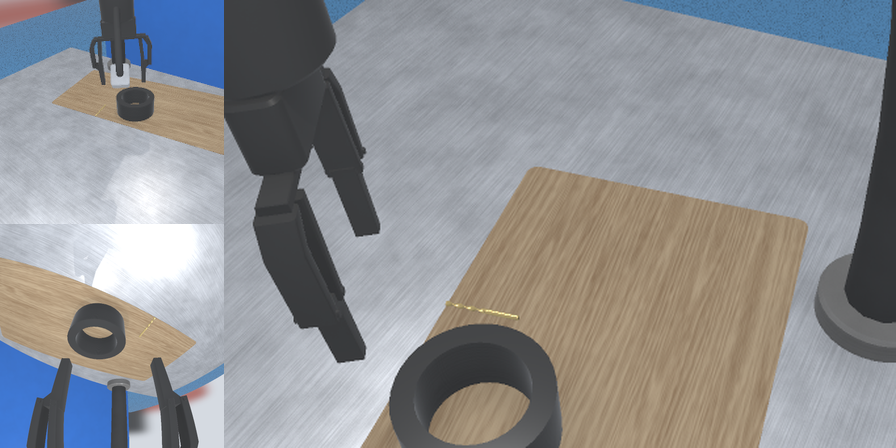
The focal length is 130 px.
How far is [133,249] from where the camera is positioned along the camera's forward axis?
15.4cm

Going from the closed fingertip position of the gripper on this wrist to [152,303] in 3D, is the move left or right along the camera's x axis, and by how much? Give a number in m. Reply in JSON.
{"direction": "right", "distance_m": 0.076}

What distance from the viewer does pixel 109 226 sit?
0.424 ft

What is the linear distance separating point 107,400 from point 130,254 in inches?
30.59

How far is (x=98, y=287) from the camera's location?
201 millimetres

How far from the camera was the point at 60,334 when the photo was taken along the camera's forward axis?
0.28m

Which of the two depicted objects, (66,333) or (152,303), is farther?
(66,333)

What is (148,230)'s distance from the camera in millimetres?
130

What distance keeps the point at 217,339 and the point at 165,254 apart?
0.31m

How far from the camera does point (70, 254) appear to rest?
15.9cm

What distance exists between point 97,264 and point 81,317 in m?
0.09

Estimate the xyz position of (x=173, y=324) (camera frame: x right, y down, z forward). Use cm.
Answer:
(13.6, -2.5, 25.6)

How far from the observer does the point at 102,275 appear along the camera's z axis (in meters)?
0.19

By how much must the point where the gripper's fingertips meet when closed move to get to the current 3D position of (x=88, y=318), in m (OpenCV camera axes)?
(-0.035, -0.056, 0.058)

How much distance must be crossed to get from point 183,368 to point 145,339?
23.6 centimetres

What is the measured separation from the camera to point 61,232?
131 mm

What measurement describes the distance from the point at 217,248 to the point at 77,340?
12.64 inches

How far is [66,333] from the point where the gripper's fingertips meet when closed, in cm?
18.1

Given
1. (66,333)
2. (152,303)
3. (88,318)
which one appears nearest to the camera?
(88,318)

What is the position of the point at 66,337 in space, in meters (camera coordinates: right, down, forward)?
(-0.109, 0.003, 0.286)

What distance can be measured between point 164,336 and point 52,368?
0.61 metres

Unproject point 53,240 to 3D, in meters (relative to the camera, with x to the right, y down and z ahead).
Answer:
(-0.089, -0.147, 0.138)

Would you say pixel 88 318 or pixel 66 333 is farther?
pixel 66 333

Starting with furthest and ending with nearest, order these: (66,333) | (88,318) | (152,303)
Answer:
(66,333) → (152,303) → (88,318)

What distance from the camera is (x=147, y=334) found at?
10.92 inches
